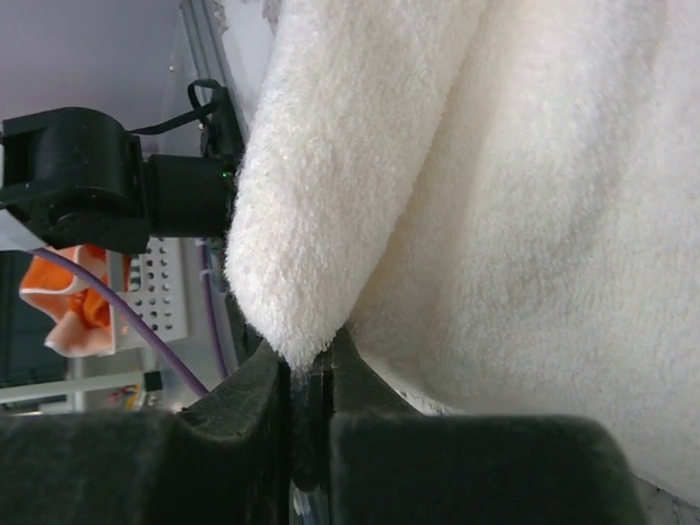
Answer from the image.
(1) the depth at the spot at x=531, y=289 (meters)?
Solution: approx. 0.140 m
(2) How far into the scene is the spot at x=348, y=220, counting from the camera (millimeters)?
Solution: approx. 129 mm
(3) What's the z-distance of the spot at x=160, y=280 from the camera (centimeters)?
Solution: approx. 54.6 cm
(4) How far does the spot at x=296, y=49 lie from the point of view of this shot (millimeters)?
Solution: approx. 131 mm
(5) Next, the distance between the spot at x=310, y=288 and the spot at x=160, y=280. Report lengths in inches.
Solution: approx. 18.7 in
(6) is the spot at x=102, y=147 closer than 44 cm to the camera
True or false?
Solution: true
